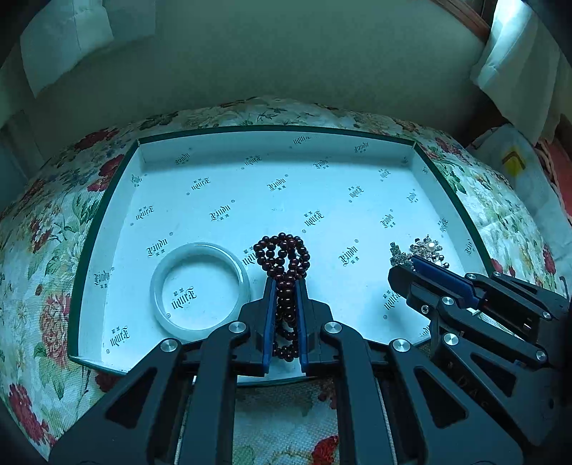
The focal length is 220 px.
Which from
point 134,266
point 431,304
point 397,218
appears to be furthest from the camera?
point 397,218

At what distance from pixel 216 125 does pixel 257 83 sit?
0.17 metres

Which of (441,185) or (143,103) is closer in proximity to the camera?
(441,185)

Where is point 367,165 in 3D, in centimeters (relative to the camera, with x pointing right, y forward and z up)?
(9.5, 23.5, 7.6)

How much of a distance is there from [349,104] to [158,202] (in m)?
0.44

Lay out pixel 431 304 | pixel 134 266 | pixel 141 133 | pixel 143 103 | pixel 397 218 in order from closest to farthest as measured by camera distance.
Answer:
pixel 431 304 < pixel 134 266 < pixel 397 218 < pixel 141 133 < pixel 143 103

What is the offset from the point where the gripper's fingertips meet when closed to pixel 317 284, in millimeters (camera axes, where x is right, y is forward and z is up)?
(22, 18, -2)

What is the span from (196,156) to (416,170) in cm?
25.7

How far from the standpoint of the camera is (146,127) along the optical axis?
0.29 m

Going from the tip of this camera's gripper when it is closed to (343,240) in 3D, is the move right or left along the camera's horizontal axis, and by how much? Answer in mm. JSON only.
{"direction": "right", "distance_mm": 46}

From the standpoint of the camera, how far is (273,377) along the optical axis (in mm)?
110

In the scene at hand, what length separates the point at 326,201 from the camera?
194 mm

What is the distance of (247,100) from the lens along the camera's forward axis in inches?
12.60

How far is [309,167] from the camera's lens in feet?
0.72

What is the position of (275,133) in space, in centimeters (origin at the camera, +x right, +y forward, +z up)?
(-1.0, 20.7, 9.8)

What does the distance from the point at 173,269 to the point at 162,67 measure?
37.8cm

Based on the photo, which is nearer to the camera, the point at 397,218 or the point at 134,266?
the point at 134,266

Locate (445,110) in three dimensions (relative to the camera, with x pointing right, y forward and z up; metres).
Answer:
(0.470, 0.445, 0.353)

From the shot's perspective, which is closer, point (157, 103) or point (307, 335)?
point (307, 335)

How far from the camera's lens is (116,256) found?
5.50 inches

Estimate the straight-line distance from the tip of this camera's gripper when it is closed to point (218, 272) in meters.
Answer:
0.05

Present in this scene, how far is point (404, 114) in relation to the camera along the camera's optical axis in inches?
17.90

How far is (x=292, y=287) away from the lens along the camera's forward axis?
117mm

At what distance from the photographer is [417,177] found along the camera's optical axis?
23.3 cm

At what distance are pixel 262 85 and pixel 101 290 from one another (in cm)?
41.7

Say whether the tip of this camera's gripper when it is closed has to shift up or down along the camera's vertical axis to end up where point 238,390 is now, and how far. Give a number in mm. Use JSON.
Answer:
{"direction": "down", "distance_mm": 60}

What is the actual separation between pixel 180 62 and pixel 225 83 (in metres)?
0.10
